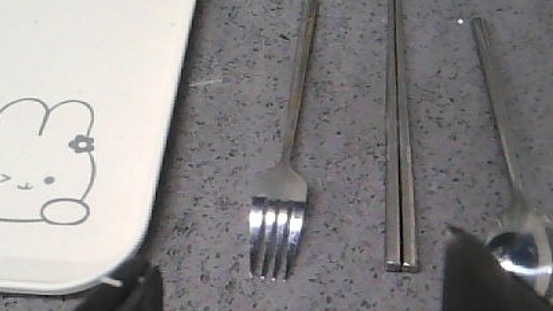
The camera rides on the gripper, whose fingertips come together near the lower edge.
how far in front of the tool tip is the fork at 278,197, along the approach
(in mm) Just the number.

175

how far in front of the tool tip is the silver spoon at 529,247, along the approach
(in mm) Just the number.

161

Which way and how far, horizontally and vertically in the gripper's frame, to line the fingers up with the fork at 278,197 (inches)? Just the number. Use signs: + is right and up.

-0.4, -2.7

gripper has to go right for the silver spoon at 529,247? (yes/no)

yes

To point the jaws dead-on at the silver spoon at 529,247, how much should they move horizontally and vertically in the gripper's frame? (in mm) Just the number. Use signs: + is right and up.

101, -86

